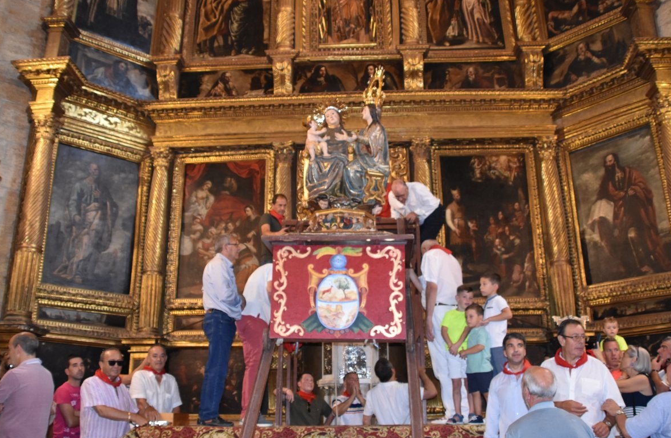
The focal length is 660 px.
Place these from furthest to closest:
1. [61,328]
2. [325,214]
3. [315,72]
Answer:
1. [315,72]
2. [61,328]
3. [325,214]

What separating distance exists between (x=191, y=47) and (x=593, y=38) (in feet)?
25.8

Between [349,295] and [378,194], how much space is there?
60.4 inches

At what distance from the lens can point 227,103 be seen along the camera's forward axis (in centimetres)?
1254

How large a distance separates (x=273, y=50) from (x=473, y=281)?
588 centimetres

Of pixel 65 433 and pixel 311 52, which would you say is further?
pixel 311 52

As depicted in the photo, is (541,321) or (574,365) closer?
(574,365)

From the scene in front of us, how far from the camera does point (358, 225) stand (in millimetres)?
5572

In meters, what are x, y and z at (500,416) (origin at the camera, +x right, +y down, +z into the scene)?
(1.16, 1.39, 4.64)

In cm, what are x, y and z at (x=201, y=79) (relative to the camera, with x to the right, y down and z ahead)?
(-265, -277, 1320)

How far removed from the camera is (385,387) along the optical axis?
6.38 metres

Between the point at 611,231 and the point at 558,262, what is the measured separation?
1.02m

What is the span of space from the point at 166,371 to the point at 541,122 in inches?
319

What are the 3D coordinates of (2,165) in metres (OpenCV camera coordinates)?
(-5.52, -0.89, 11.11)

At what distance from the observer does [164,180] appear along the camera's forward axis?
12.4 metres

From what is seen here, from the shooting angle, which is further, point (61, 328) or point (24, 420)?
point (61, 328)

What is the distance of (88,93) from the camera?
12.1 m

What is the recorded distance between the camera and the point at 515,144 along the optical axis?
40.4 ft

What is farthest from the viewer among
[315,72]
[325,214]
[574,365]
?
[315,72]

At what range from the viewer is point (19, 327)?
10024 millimetres

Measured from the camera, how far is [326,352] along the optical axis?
10.9 meters

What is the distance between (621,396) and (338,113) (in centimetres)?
360

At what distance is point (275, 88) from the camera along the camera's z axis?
1276 cm
